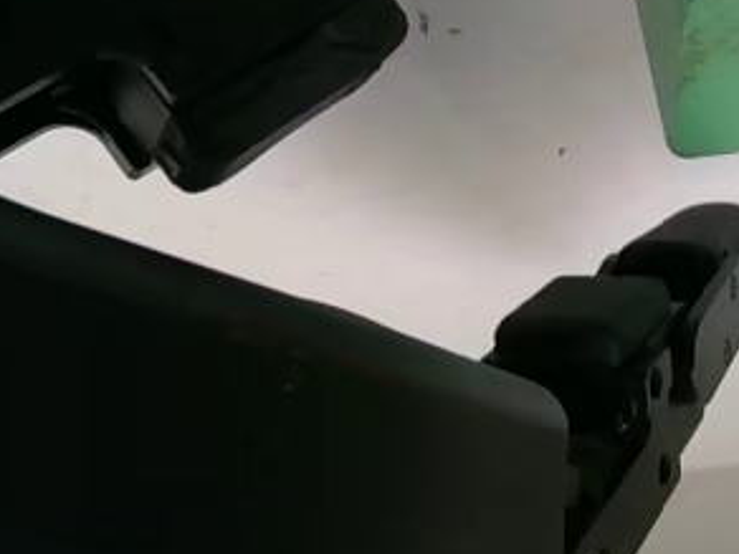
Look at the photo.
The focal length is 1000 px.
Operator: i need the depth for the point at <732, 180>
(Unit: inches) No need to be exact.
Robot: approximately 11 inches
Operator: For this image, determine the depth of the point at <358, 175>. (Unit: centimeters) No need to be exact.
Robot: approximately 28 centimeters
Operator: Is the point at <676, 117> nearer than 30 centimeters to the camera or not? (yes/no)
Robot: yes
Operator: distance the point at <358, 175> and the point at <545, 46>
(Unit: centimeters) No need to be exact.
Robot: approximately 7 centimeters
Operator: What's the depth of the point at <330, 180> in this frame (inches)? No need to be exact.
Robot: approximately 11 inches
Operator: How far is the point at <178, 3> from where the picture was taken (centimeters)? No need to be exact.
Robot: approximately 8 centimeters
